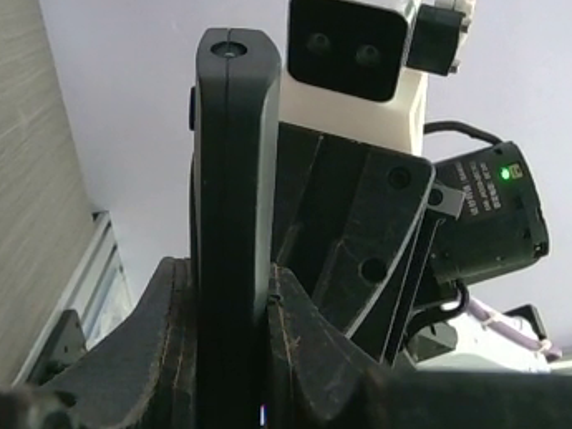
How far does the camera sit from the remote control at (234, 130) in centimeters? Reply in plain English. Maybe 9.4 cm.
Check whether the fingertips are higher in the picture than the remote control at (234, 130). No.
